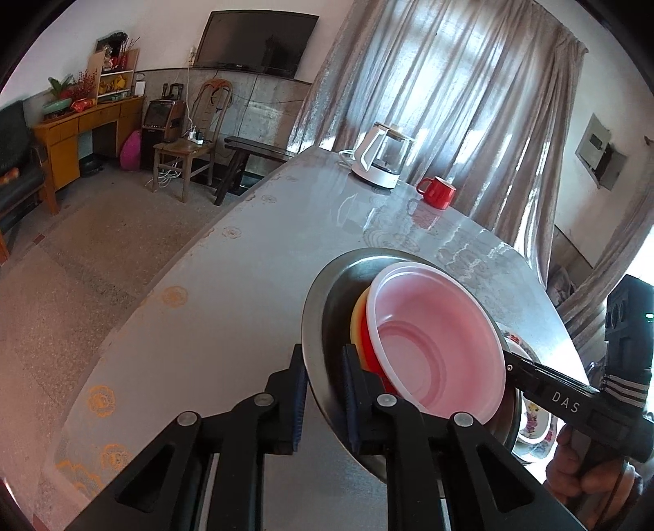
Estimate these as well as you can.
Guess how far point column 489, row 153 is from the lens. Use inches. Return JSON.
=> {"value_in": 53.7}
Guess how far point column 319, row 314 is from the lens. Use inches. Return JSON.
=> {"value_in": 4.9}
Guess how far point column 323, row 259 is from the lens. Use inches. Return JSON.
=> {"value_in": 12.4}
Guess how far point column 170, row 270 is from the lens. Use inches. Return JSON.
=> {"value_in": 8.7}
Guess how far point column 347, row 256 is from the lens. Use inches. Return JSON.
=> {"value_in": 6.4}
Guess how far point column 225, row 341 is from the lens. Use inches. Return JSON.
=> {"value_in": 7.6}
